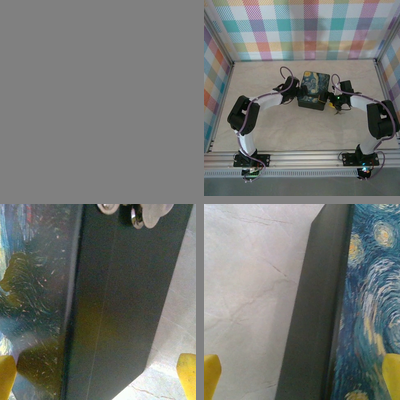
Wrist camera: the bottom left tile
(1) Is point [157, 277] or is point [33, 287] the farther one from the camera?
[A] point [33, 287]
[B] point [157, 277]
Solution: B
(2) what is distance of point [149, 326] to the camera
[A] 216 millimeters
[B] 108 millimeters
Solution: B
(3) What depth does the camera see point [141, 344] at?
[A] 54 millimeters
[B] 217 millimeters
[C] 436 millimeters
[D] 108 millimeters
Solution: D
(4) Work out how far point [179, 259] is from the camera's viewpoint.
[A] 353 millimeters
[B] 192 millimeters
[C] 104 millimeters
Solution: C
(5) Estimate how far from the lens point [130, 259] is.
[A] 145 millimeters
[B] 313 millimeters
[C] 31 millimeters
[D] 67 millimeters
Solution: D
